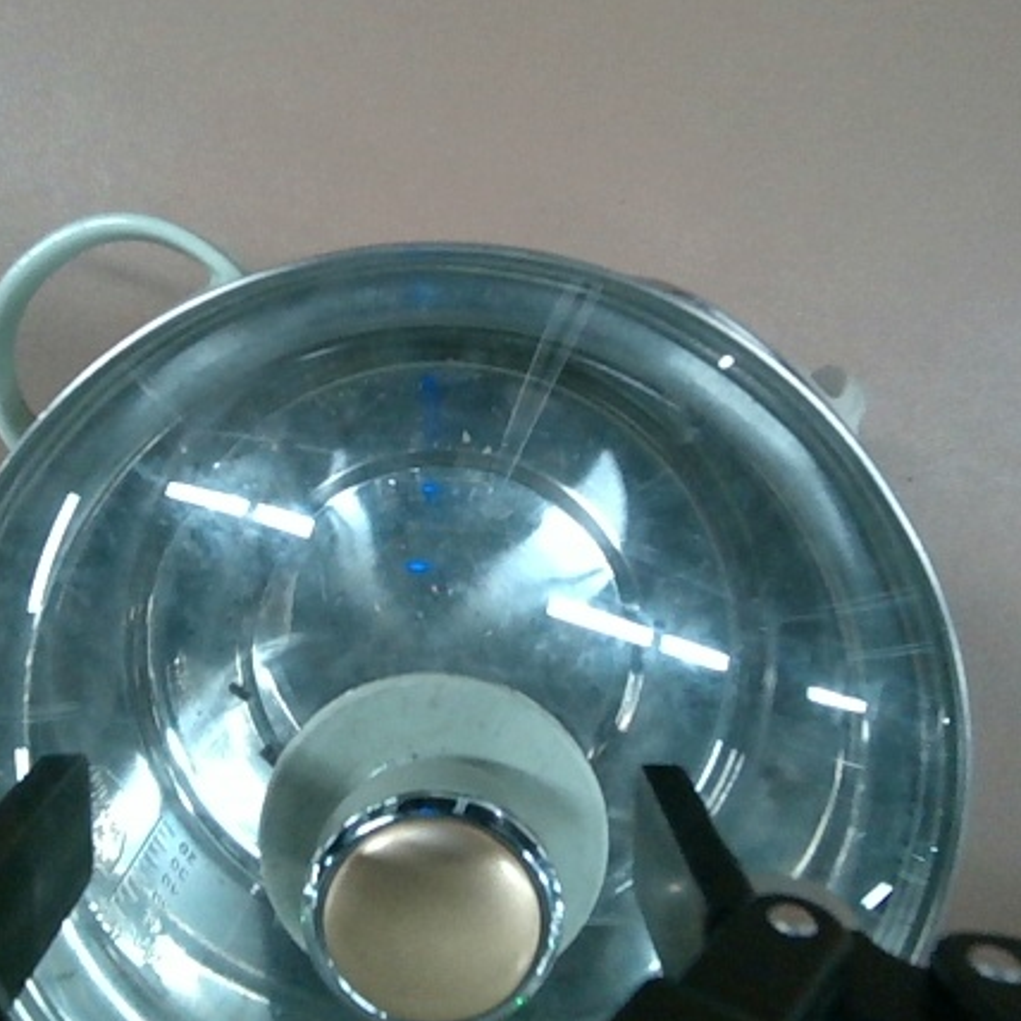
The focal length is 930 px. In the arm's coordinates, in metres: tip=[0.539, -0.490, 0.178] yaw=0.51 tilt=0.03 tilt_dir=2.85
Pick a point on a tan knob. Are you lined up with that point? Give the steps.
Tan knob: pixel (440, 910)
Going straight down, the gripper lands at: (364, 813)
Offset right in the picture ≈ 0.014 m
Offset up in the picture ≈ -0.010 m
Picture right, in the arm's axes = (cos(yaw), sin(yaw)) = (cos(0.51), sin(0.51)) = (0.873, 0.488)
Picture up, in the arm's axes = (-sin(yaw), cos(yaw)) = (-0.488, 0.873)
Move = offset right · picture right + offset up · picture up = 0.014 · (0.873, 0.488) + (-0.010) · (-0.488, 0.873) = (0.017, -0.002) m
Goal = tip + move = (0.539, -0.490) + (0.017, -0.002) = (0.556, -0.492) m
Length of the move = √(0.017² + (-0.002)²) = 0.017 m
Lined up (within 0.02 m)? 0.017 < 0.02, so yes
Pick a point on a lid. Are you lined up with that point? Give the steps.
Lid: pixel (440, 573)
Going straight down, the gripper lands at: (364, 813)
Offset right in the picture ≈ 0.014 m
Offset up in the picture ≈ 0.016 m
Picture right, in the arm's axes = (cos(yaw), sin(yaw)) = (cos(0.51), sin(0.51)) = (0.873, 0.488)
Picture up, in the arm's axes = (-sin(yaw), cos(yaw)) = (-0.488, 0.873)
Move = offset right · picture right + offset up · picture up = 0.014 · (0.873, 0.488) + 0.016 · (-0.488, 0.873) = (0.004, 0.021) m
Goal = tip + move = (0.539, -0.490) + (0.004, 0.021) = (0.543, -0.469) m
Length of the move = √(0.004² + 0.021²) = 0.021 m
Lined up (within 0.02 m)? 0.021 ≥ 0.02, so no
